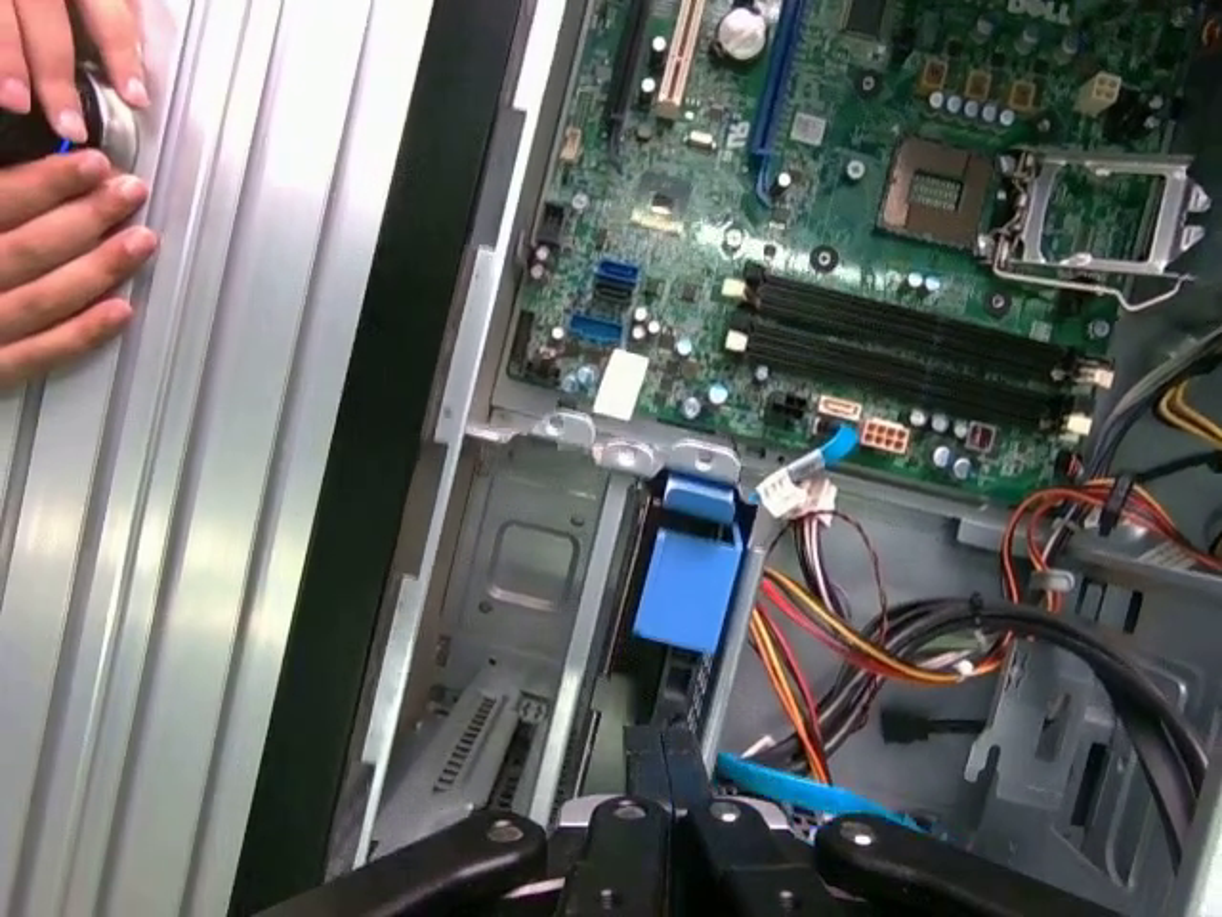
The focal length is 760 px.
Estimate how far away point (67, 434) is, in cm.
34.3
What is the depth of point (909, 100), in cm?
31.1
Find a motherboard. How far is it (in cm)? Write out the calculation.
Pixel: (783, 195)
Endpoints: (556, 142), (1123, 261)
Size in pixels = √((1123 - 556)² + (261 - 142)²) = 579 px
Actual size ≈ 23.2 cm
Distance = focal length · actual size / size in pixels = 760 · 23.2 / 579 = 30.5 cm
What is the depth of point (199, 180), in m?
0.339
